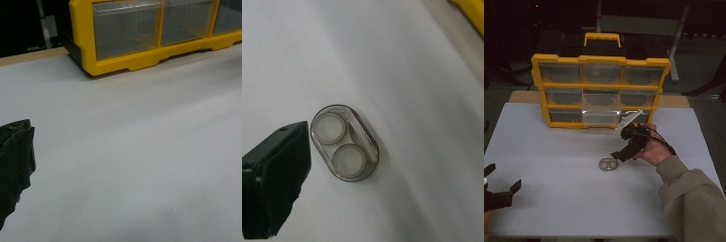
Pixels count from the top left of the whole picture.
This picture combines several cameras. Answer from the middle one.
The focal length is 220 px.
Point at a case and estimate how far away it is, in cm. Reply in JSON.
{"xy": [346, 141], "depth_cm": 16.7}
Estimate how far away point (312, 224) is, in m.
0.168
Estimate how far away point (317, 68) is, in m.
0.202
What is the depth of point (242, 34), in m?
0.209
